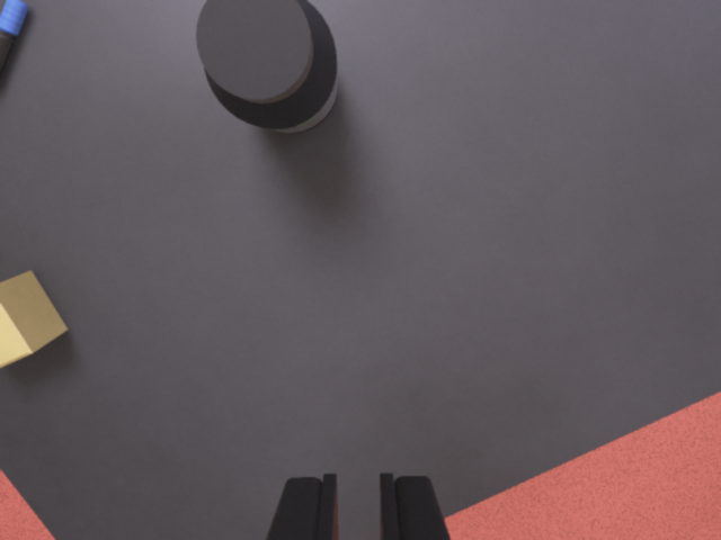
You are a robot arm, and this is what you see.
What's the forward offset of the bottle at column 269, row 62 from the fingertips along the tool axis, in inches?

about 2.4 in

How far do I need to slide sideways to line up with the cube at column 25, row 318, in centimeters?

left: 15.2 cm

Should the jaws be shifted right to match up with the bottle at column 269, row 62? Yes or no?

no

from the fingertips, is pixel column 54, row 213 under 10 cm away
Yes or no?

no

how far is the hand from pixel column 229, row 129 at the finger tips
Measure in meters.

about 0.195 m

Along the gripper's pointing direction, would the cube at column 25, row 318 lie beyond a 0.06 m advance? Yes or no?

yes

